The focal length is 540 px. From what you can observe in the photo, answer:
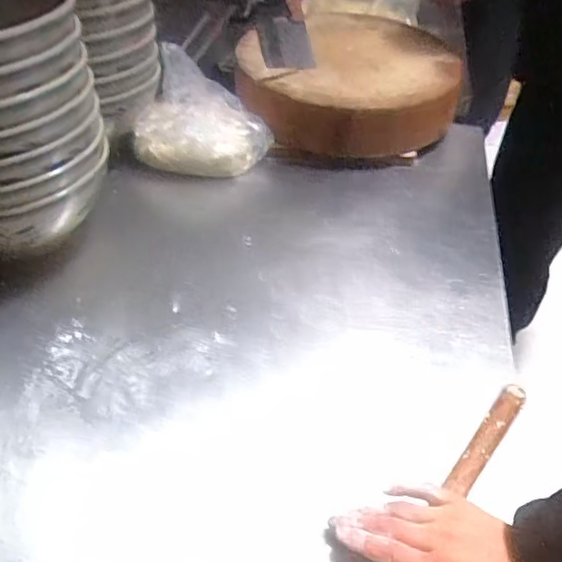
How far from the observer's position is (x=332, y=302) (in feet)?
2.27

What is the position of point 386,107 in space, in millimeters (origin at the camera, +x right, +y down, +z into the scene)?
(173, -285, 885)

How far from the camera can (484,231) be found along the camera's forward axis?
80.7 cm

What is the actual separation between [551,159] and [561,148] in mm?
28

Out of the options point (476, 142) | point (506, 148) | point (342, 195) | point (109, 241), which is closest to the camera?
point (109, 241)

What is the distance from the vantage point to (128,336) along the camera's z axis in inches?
25.02

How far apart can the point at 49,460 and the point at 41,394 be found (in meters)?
0.09

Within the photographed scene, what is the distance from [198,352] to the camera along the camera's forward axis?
63.0cm

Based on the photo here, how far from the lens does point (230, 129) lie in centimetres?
87.8

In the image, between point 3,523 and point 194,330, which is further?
point 194,330

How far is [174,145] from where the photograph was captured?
2.846ft

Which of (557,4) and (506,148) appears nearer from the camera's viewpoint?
(557,4)

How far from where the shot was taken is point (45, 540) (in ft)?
1.54

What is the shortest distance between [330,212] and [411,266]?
15.5 centimetres

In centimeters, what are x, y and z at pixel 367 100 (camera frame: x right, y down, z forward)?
(14.4, -30.2, 90.0)

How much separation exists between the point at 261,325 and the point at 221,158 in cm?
33.2

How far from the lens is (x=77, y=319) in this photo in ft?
2.15

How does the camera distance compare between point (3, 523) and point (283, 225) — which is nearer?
point (3, 523)

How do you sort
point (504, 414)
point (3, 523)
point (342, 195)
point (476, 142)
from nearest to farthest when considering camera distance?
point (3, 523)
point (504, 414)
point (342, 195)
point (476, 142)

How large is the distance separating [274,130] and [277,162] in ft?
0.21

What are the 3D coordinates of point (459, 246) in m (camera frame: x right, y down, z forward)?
(0.261, -0.050, 0.786)

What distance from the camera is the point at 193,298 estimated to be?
0.68 m

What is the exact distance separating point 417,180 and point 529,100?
1.055 feet
